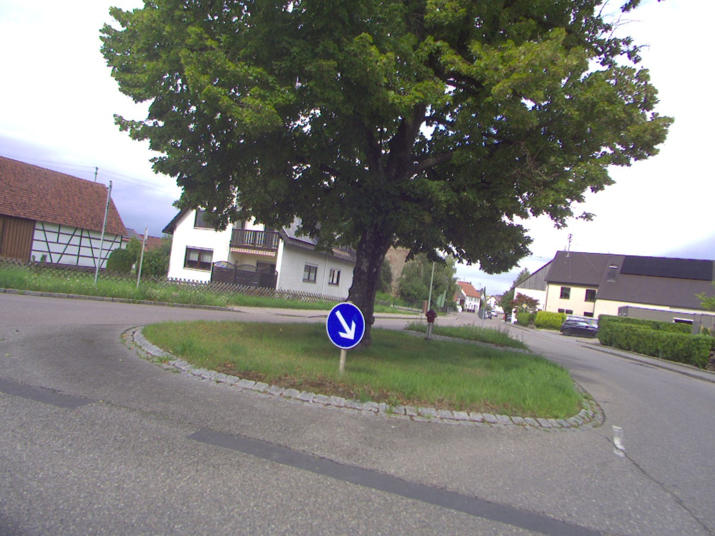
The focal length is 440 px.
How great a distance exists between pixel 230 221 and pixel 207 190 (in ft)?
7.71

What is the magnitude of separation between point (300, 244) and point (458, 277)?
51.9 metres

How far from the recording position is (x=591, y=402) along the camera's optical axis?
7587 mm

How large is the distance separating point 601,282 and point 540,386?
143 ft

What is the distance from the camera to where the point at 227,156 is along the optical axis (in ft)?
27.2

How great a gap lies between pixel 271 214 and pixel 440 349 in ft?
17.2

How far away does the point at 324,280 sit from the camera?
3399 centimetres

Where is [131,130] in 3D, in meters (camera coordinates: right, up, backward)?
(-3.31, 1.94, -6.51)

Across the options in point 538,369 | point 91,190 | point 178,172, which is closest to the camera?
point 178,172

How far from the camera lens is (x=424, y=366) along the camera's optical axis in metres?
7.98

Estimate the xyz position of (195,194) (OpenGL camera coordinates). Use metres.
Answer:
(-3.12, 1.36, -8.54)

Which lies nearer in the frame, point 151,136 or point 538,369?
point 151,136

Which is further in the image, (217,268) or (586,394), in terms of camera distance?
(217,268)

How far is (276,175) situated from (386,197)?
6.84ft

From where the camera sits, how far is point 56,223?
38.1m

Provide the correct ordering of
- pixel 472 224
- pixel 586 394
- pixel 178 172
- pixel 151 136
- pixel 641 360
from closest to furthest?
pixel 151 136
pixel 178 172
pixel 586 394
pixel 472 224
pixel 641 360

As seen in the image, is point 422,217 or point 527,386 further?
point 422,217

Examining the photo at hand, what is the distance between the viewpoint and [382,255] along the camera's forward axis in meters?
8.37

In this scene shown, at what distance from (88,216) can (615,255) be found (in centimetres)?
5394

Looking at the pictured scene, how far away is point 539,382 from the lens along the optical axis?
771 centimetres

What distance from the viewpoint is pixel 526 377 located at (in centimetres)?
749

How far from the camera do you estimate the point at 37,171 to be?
131 feet

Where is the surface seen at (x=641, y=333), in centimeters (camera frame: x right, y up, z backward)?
(1440, -321, -2222)
